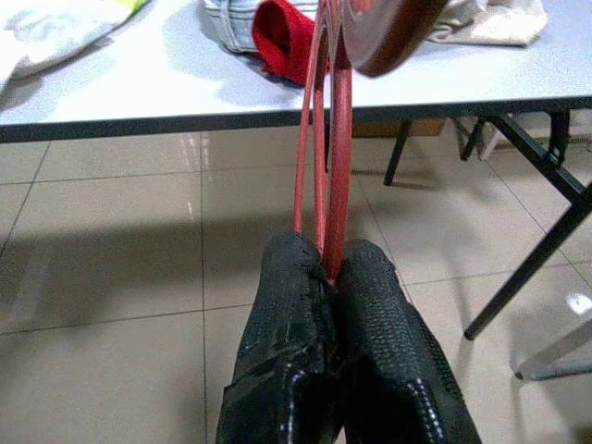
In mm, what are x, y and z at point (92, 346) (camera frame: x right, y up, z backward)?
(-477, -295, -870)

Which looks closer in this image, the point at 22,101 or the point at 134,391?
the point at 22,101

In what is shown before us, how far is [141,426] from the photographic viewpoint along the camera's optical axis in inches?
30.67

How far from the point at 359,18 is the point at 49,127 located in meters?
0.295

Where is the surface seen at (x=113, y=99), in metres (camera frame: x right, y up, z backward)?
(-0.149, 0.100, -0.303)

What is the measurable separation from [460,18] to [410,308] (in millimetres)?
457

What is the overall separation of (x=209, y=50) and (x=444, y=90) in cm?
23.4

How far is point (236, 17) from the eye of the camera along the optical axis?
33.6 centimetres

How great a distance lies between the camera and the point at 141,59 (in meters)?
0.351

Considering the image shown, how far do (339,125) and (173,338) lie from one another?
0.929 m

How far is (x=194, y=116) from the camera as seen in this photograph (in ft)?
0.977

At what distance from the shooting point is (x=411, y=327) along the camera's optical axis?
63 millimetres

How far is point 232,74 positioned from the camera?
0.341 m

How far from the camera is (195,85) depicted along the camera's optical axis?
32.5cm

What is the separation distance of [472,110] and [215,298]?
78.8cm

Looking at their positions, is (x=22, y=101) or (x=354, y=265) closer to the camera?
(x=354, y=265)

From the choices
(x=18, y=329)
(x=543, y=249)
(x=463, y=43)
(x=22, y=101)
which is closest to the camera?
(x=22, y=101)

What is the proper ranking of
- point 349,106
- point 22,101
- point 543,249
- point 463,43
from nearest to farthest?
point 349,106
point 22,101
point 463,43
point 543,249

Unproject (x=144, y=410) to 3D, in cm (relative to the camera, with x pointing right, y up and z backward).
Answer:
(-32.3, -40.8, -79.7)

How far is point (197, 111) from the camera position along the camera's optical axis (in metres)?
0.300

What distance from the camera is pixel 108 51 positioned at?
14.07 inches

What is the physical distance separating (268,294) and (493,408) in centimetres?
97.1

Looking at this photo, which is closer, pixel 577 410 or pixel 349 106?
pixel 349 106
